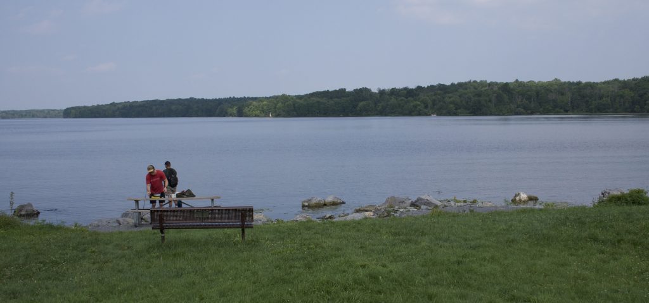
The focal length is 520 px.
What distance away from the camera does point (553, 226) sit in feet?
33.9

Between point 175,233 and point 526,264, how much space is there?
708cm

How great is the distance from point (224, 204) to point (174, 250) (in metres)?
16.6

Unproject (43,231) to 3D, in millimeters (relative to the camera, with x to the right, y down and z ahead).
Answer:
(-6687, 1900, 12484)

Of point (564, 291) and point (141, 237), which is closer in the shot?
point (564, 291)

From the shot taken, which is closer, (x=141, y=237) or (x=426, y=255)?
(x=426, y=255)

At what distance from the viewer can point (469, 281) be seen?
7133 mm

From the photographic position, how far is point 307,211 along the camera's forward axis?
22453 millimetres

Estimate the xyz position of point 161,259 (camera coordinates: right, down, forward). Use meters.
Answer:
(-2.67, 1.77, 8.62)

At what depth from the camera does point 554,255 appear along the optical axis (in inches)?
330

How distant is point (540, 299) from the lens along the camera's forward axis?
639cm

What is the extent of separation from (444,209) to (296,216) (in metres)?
6.75

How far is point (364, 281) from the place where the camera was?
7.02 meters

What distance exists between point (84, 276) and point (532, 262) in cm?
667

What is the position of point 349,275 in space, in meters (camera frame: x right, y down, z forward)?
(0.34, 1.70, 7.20)

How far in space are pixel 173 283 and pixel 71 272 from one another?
1872mm

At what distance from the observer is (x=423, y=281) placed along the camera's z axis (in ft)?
23.2

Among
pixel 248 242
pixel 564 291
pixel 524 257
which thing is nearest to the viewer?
pixel 564 291

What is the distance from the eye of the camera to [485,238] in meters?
9.62

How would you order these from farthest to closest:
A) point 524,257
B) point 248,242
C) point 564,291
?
point 248,242, point 524,257, point 564,291

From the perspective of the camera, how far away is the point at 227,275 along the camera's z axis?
24.6 feet

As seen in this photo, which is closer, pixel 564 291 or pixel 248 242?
pixel 564 291

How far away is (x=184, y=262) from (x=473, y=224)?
19.9 ft
